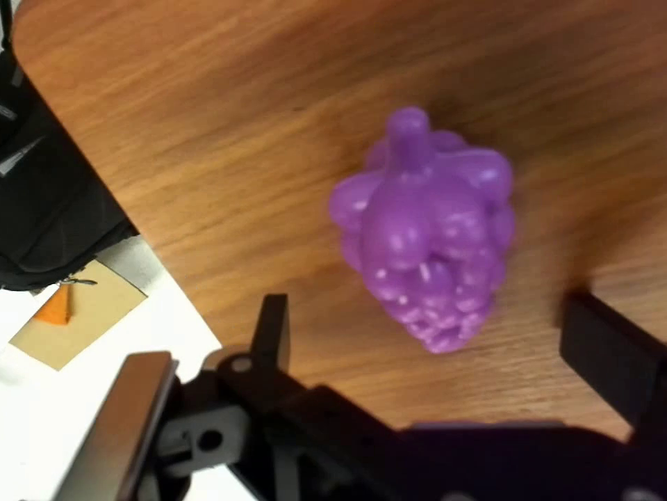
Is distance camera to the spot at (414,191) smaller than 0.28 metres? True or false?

true

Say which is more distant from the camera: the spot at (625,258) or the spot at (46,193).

the spot at (46,193)

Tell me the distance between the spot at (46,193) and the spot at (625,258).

about 0.788 metres

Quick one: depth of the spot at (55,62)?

about 0.149 metres

